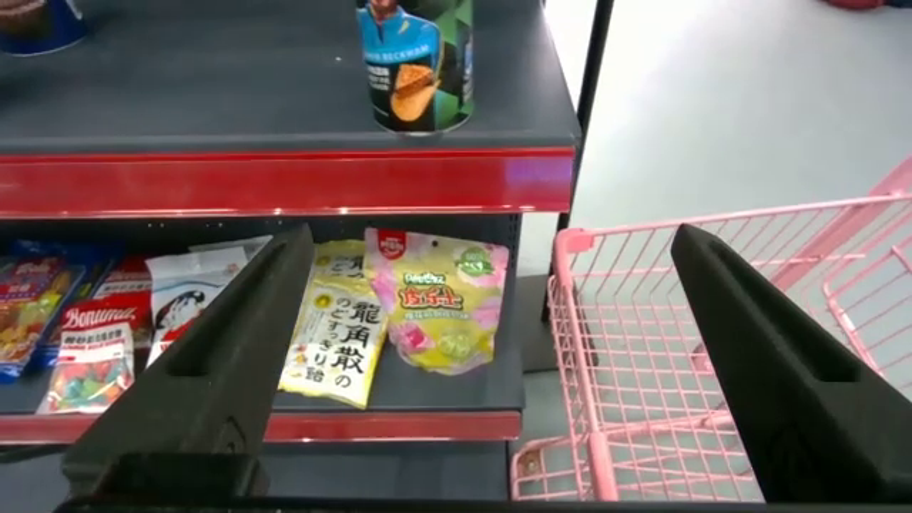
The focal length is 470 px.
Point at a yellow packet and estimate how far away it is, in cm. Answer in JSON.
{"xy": [435, 275], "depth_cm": 53.7}
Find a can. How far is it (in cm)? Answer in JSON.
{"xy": [416, 30], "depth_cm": 22.9}
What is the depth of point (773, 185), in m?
1.725
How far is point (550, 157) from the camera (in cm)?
28.0
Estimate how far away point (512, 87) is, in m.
0.309
